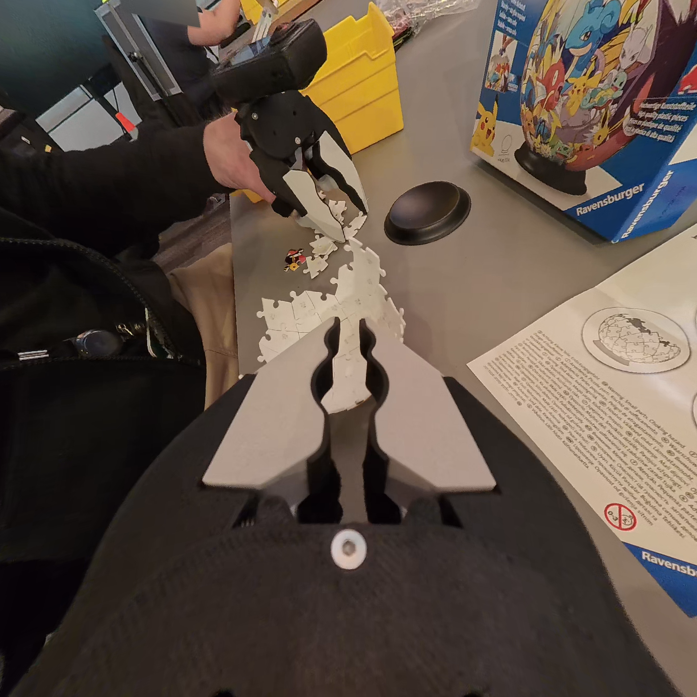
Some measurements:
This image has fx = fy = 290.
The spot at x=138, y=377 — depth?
The depth is 255 mm.

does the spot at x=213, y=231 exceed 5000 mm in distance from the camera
no

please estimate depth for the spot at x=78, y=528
Depth: 199 mm.

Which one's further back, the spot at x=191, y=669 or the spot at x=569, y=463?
the spot at x=569, y=463

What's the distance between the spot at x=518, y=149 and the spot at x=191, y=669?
Estimated: 352 mm.

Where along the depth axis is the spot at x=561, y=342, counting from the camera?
197 mm from the camera.

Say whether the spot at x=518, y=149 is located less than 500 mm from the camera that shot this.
yes

